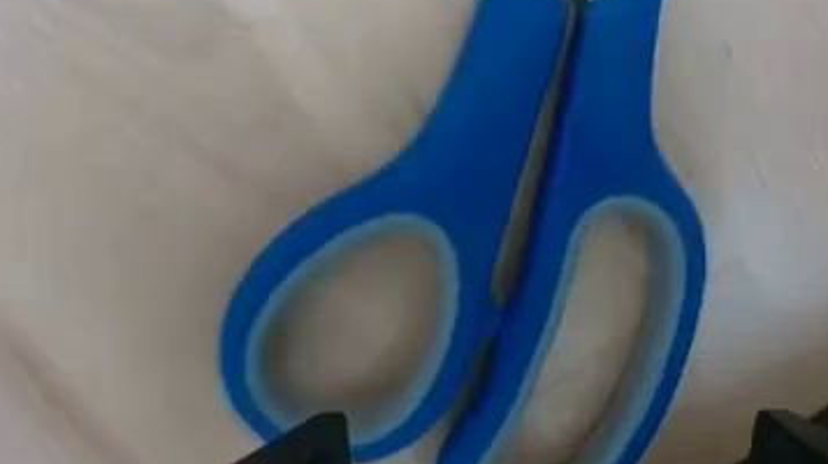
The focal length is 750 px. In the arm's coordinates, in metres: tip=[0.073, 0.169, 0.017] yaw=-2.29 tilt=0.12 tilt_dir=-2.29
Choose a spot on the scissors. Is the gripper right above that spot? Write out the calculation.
Scissors: at (562, 31)
Where the gripper would land: (521, 378)
Offset right in the image: about 0.005 m
Offset up in the image: about 0.056 m
Image right, in the arm's axes = (cos(yaw), sin(yaw)) = (cos(-2.29), sin(-2.29)) = (-0.659, -0.752)
Image up, in the arm's axes = (-sin(yaw), cos(yaw)) = (0.752, -0.659)
Move = offset right * image right + offset up * image up = 0.005 * (-0.659, -0.752) + 0.056 * (0.752, -0.659) = (0.039, -0.041) m
Goal = tip + move = (0.073, 0.169) + (0.039, -0.041) = (0.112, 0.128) m
Length of the move = sqrt(0.039^2 + (-0.041)^2) = 0.057 m
Lined up (within 0.02 m)? 0.057 >= 0.02, so no
